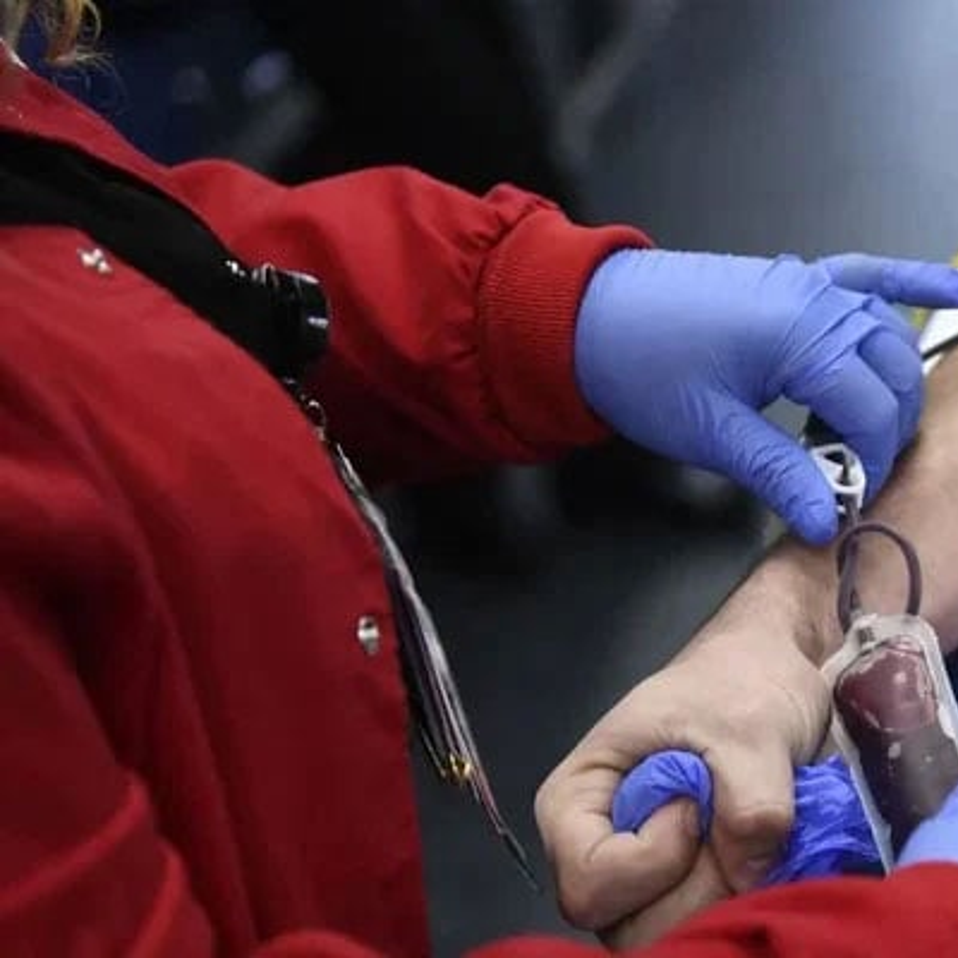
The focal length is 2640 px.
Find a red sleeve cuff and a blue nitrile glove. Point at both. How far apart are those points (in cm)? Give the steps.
Red sleeve cuff: at (542, 324), depth ≈ 105.0 cm
Blue nitrile glove: at (758, 355), depth ≈ 103.9 cm
Gap across the image ≈ 8.7 cm
Depth gap = 105.0 − 103.9 = 1.1 cm
Straight-line distance = √(gap across the image² + depth gap²) = √(8.7² + 1.1²) = 8.8 cm
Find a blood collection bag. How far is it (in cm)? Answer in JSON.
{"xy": [896, 724], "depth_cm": 90.1}
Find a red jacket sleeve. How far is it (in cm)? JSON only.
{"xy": [425, 310], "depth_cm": 105.4}
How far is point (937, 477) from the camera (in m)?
1.032
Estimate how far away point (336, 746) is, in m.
0.898
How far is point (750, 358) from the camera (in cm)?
104.1
